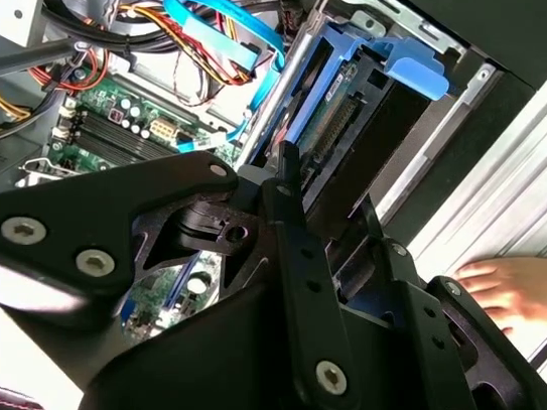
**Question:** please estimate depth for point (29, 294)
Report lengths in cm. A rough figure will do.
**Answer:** 6 centimetres

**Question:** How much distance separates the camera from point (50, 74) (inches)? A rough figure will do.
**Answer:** 12 inches

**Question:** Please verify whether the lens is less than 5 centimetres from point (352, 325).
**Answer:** no

